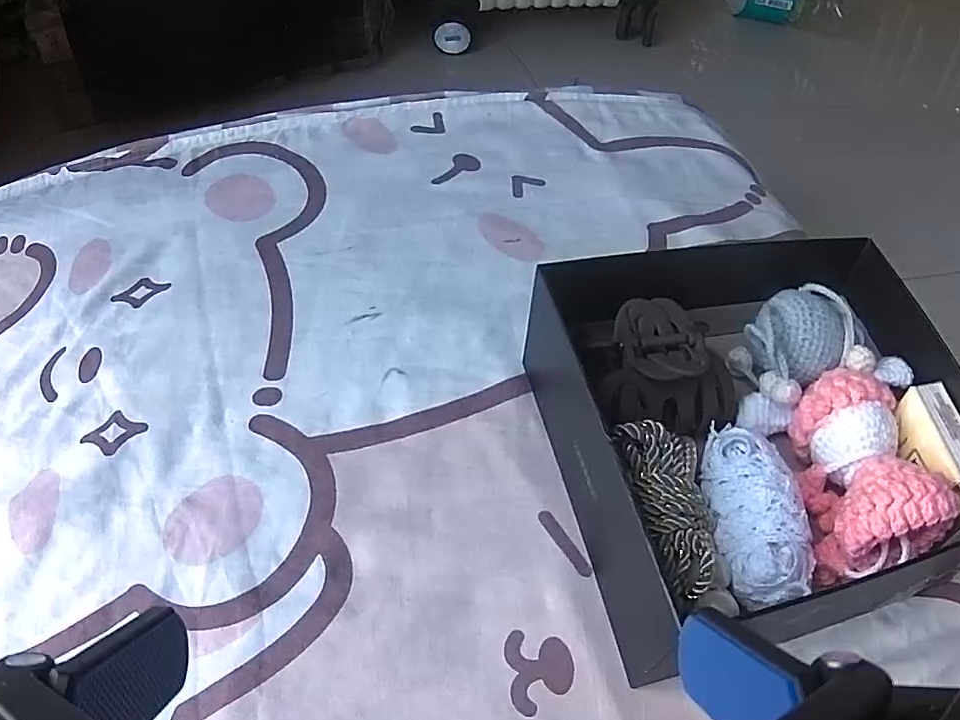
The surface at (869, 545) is 4.4 centimeters above the table.
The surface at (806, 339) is 4.5 centimeters above the table.
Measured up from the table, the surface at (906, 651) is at 0.0 centimeters.
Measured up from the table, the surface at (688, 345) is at 4.7 centimeters.
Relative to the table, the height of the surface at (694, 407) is 3.3 centimeters.
